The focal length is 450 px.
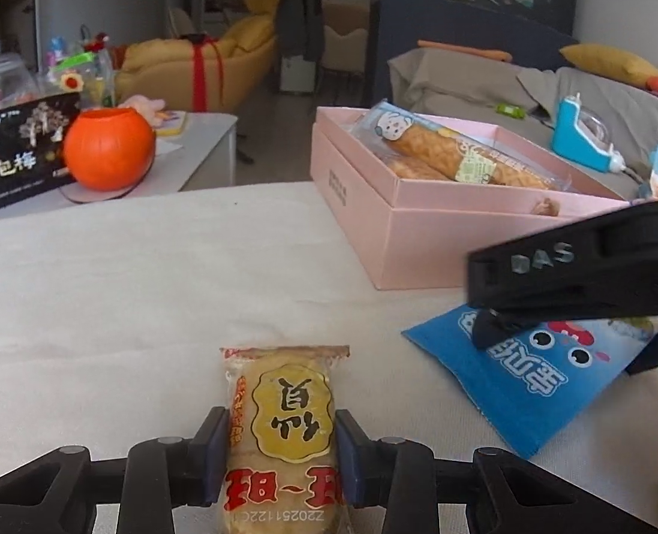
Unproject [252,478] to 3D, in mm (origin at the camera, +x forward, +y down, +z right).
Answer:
(111, 57, -20)

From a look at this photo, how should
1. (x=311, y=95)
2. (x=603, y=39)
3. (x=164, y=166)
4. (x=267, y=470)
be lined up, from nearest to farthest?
(x=267, y=470)
(x=164, y=166)
(x=603, y=39)
(x=311, y=95)

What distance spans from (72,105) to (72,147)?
0.119 m

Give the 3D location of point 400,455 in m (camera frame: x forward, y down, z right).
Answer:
(0.092, 0.041, 0.017)

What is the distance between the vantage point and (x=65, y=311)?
8.31 inches

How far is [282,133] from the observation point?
268.9 cm

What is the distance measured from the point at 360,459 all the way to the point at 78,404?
128 millimetres

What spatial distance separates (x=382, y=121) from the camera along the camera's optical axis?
36.2 centimetres

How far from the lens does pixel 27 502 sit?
2.52 inches

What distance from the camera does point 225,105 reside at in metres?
1.902

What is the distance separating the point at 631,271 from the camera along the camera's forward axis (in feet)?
0.399

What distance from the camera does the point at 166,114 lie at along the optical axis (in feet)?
3.688

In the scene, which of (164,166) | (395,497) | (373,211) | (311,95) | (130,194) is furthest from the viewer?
(311,95)

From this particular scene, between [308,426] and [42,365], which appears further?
[42,365]

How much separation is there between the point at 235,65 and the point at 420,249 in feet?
5.946

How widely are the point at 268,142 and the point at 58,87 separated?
188.5 centimetres

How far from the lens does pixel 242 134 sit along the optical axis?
2595 mm

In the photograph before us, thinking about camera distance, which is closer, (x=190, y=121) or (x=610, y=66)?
(x=190, y=121)

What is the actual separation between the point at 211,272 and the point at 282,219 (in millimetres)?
90

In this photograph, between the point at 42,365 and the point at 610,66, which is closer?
the point at 42,365

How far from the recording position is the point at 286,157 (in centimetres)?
227.2

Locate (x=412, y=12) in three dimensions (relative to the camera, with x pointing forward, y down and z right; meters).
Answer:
(1.736, -1.124, 0.393)

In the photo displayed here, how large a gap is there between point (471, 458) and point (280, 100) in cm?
385.7
